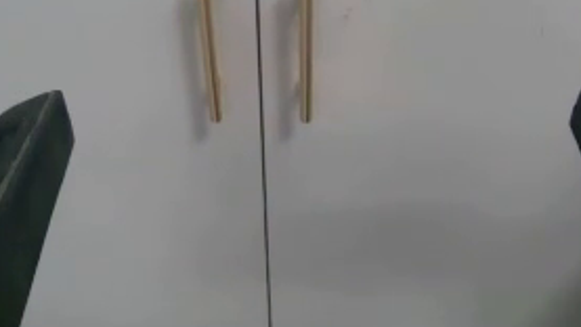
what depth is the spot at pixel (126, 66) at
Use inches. 23.5 inches from the camera.
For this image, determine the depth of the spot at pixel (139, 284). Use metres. That's 0.817 metres.
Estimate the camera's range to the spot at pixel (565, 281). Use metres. Approximately 0.822 metres.
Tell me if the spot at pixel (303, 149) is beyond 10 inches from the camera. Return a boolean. True
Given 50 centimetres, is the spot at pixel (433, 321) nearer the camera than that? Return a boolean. False
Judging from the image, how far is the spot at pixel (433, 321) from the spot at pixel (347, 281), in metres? Roughly 0.143 metres in a straight line.
